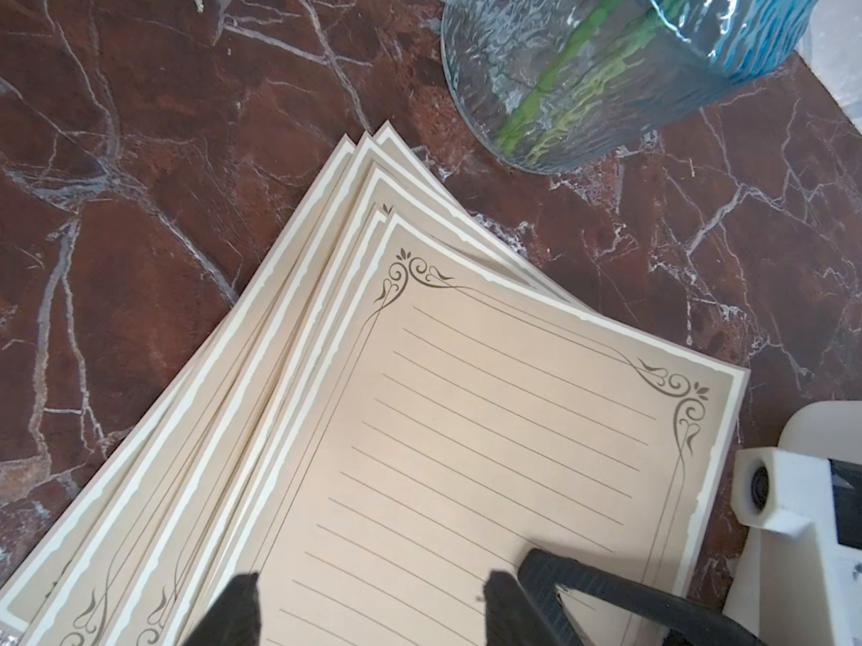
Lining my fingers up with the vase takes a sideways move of 9.0 centimetres to the right.
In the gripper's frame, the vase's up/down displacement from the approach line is 10.6 centimetres up.
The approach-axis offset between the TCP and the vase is 14.1 centimetres.
